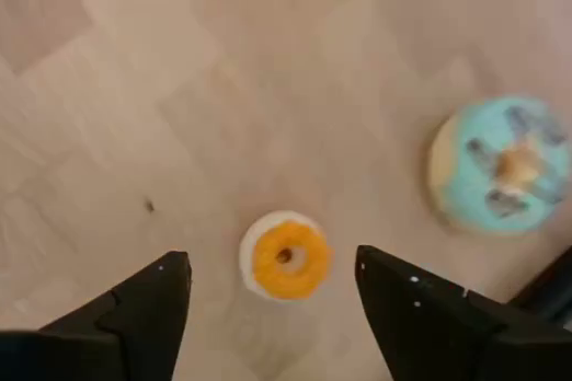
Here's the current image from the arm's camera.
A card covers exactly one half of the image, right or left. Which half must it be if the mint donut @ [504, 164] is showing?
left

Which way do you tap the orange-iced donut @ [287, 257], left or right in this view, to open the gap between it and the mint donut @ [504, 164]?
left

